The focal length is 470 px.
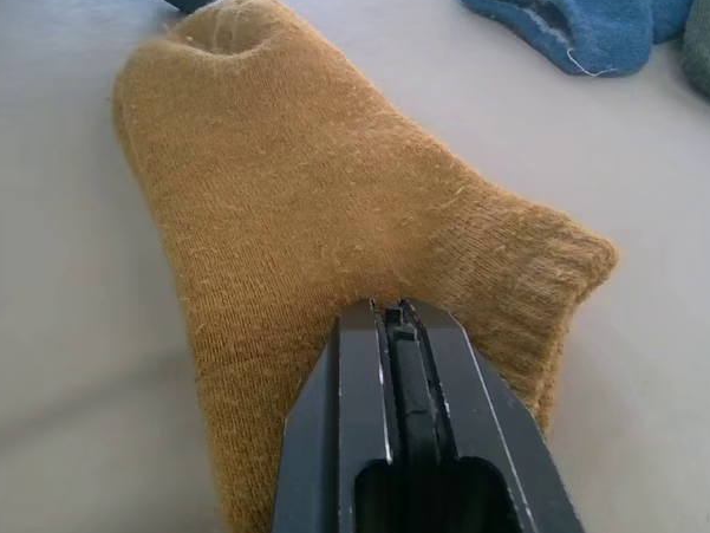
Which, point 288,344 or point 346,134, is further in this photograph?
point 346,134

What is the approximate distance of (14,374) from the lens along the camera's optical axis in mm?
96

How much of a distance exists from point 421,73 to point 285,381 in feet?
0.456

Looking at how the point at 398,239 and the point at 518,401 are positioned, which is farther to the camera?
the point at 398,239

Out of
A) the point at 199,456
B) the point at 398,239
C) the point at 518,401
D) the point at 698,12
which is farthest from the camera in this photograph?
the point at 698,12

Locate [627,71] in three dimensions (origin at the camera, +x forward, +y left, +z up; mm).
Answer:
(196, -114, 81)

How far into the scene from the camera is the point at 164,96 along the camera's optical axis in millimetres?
124

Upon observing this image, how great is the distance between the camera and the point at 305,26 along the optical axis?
0.454 ft

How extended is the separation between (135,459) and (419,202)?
81mm

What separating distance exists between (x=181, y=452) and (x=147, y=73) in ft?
0.331

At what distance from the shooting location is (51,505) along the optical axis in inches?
3.28

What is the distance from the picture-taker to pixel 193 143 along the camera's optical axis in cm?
11.8

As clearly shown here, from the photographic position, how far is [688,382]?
0.114 metres

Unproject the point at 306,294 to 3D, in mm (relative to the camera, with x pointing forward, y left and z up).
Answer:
(98, 10, -6)

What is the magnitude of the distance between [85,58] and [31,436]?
0.436 ft

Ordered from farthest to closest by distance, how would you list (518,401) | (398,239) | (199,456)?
(398,239), (199,456), (518,401)

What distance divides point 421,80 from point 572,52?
0.068m

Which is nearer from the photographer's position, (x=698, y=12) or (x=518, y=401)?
(x=518, y=401)

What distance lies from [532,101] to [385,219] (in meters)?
0.105

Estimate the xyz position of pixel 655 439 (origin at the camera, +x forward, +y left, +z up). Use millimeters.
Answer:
(104, -67, -38)

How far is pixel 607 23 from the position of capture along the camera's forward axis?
196 mm

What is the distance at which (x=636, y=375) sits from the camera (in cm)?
11.3

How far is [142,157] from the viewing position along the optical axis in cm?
11.5
